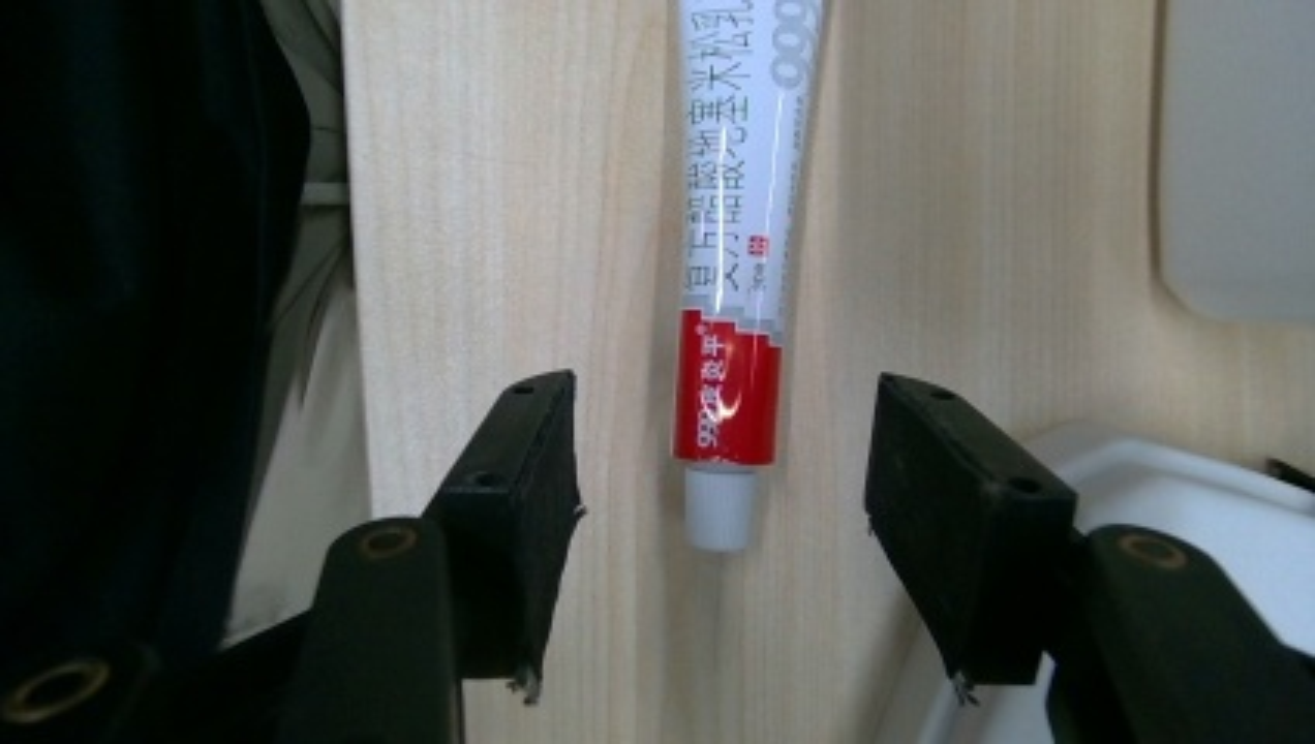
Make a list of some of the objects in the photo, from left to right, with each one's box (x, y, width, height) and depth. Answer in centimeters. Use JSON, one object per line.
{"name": "white and red ointment tube", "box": [673, 0, 152, 552], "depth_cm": 13.4}
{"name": "white plastic container", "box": [878, 422, 437, 322], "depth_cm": 12.5}
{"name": "white plastic container", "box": [1157, 0, 158, 322], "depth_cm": 13.4}

